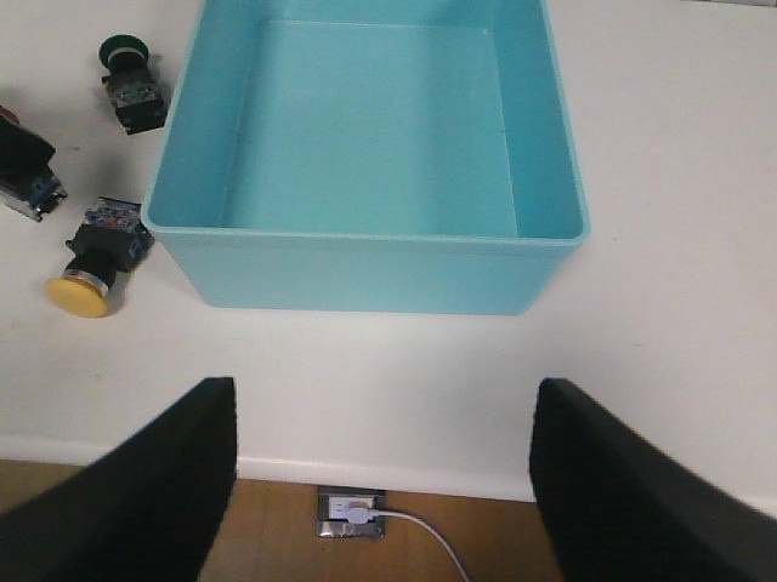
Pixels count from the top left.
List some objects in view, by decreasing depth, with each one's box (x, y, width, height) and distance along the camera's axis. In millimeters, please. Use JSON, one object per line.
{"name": "light blue plastic bin", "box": [143, 0, 445, 313], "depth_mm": 474}
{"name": "small electronic device", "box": [98, 34, 68, 101], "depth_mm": 463}
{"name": "small electronic device", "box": [45, 198, 108, 120], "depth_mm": 396}

